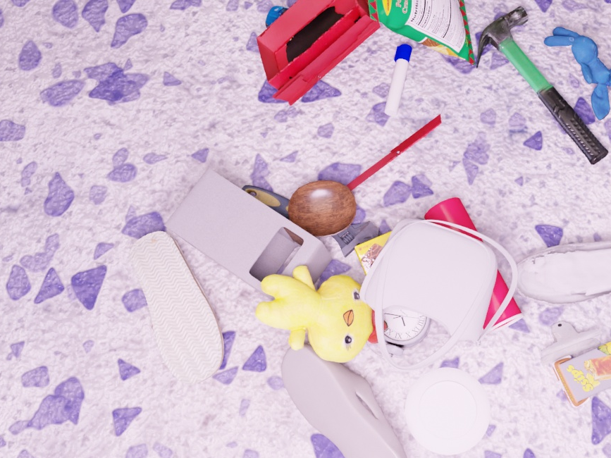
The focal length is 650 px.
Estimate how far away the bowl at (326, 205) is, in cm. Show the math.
Opposite edges: (287, 208), (356, 208)
Actual span across the view ≈ 11.5 cm
Apparent span = 356 − 287 = 69 px
Distance = focal length × actual span / apparent span = 650 × 11.5 / 69 = 108.3 cm
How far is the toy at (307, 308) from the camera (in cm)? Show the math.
Opposite edges: (255, 314), (371, 314)
Actual span across the view ≈ 17.6 cm
Apparent span = 371 − 255 = 116 px
Distance = focal length × actual span / apparent span = 650 × 17.6 / 116 = 98.6 cm
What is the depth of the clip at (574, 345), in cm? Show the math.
Opposite edges: (541, 352), (600, 333)
Actual span across the view ≈ 10.0 cm
Apparent span = √((600 − 541)² + (352 − 333)²) = 62 px
Distance = focal length × actual span / apparent span = 650 × 10.0 / 62 = 104.8 cm
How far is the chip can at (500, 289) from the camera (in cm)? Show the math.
Opposite edges: (439, 202), (505, 325)
Actual span across the view ≈ 22.7 cm
Apparent span = √((505 − 439)² + (325 − 202)²) = 140 px
Distance = focal length × actual span / apparent span = 650 × 22.7 / 140 = 105.4 cm
